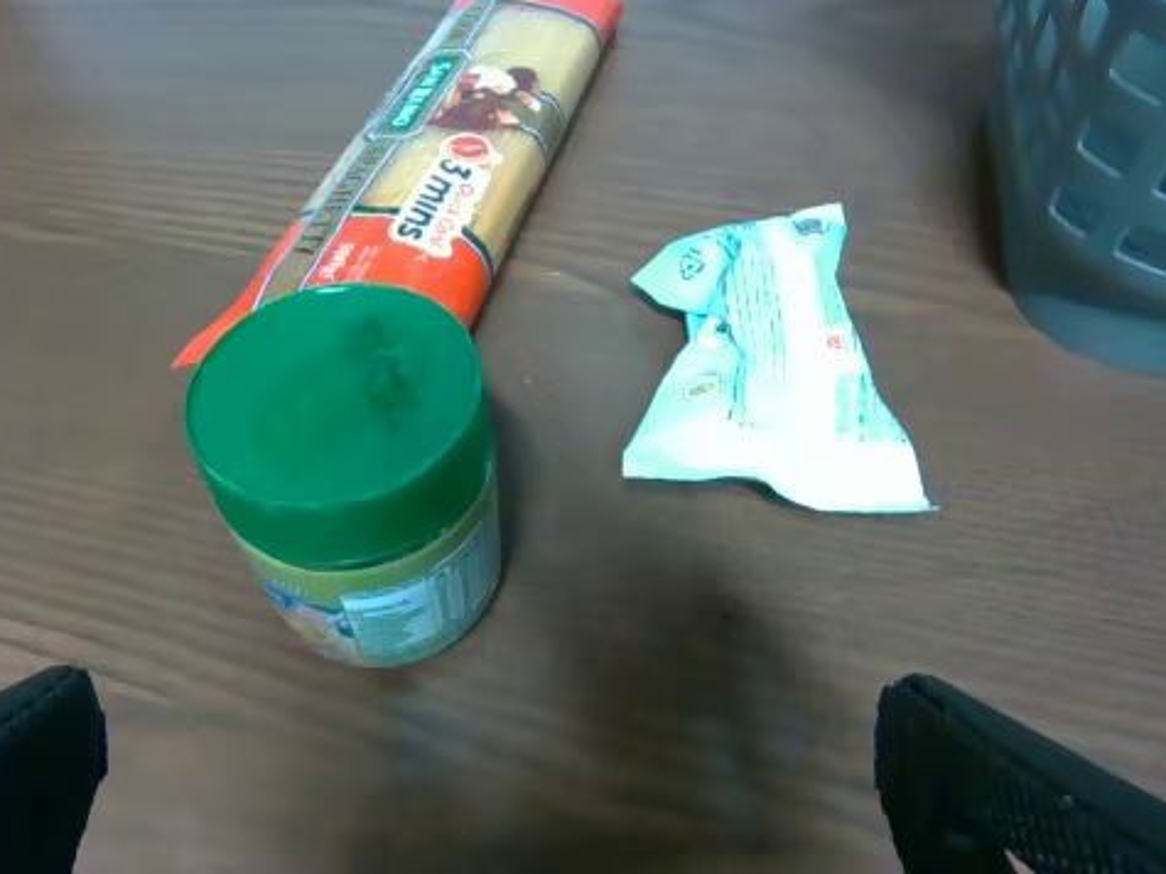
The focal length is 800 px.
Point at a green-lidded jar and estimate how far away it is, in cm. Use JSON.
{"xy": [337, 396], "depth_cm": 17.1}
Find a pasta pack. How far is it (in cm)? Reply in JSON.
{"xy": [413, 212], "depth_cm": 28.8}
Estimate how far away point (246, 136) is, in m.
0.394
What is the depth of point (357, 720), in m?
0.210
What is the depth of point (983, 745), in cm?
7.4
